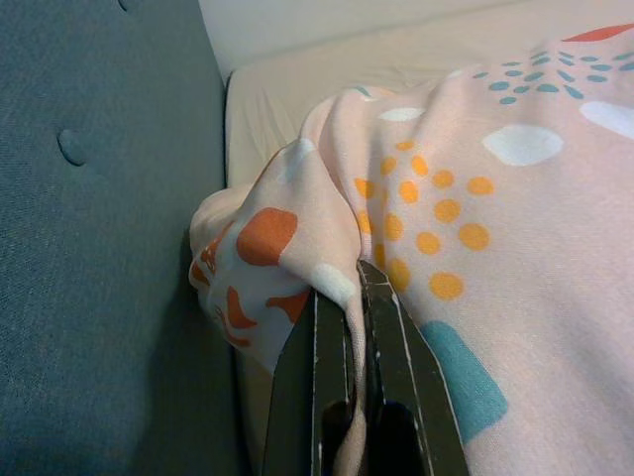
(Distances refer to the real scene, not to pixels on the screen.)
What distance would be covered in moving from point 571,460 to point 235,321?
8.9 centimetres

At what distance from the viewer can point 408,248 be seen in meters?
0.104

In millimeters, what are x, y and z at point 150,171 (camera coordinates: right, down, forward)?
(-143, -56, 340)

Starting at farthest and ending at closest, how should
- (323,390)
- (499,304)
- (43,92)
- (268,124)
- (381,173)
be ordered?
1. (268,124)
2. (43,92)
3. (381,173)
4. (499,304)
5. (323,390)

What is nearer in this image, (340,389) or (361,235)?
(340,389)

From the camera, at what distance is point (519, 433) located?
7.4 cm

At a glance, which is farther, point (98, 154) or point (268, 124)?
point (268, 124)

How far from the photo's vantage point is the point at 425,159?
125 millimetres

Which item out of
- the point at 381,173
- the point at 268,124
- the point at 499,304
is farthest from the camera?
the point at 268,124

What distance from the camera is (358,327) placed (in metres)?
0.077

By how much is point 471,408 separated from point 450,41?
97.6 centimetres

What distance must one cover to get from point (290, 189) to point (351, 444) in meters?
0.068

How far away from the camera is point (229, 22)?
837mm

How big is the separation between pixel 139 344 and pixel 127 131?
6.45 inches

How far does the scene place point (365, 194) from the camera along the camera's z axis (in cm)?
11.9

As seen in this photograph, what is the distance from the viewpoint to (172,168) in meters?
0.398

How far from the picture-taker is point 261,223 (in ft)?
0.364

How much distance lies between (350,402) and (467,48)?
0.965m

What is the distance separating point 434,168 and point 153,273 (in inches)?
9.69

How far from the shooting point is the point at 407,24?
3.051 feet

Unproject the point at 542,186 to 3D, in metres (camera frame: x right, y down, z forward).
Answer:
(0.060, -0.014, 0.108)

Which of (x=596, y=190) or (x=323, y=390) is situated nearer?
(x=323, y=390)

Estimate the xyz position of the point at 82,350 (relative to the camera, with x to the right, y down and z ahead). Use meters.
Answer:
(-0.123, 0.058, 0.208)
